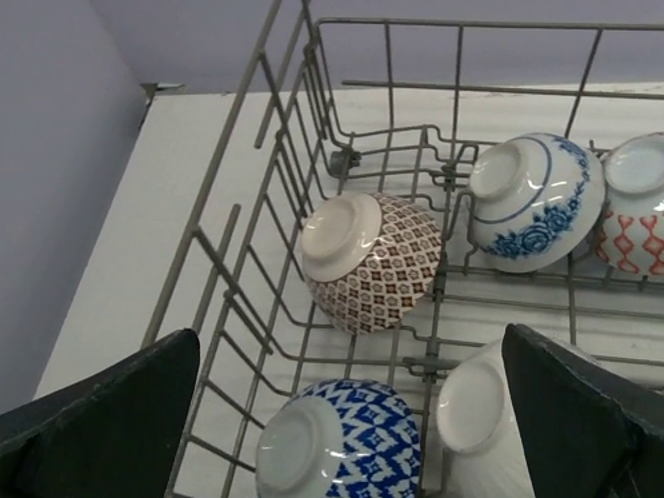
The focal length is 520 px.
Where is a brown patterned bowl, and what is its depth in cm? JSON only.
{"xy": [372, 259], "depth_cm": 36.0}
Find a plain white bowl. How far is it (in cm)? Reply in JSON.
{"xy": [492, 439], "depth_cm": 28.7}
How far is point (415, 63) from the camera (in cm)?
59.3
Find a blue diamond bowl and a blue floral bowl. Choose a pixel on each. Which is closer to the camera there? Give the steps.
Blue diamond bowl: pixel (346, 466), depth ~ 28.8 cm
Blue floral bowl: pixel (532, 199), depth ~ 37.8 cm
Compare the depths: 28.8 < 37.8
Answer: blue diamond bowl
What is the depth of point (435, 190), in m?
0.516
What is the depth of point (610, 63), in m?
0.577
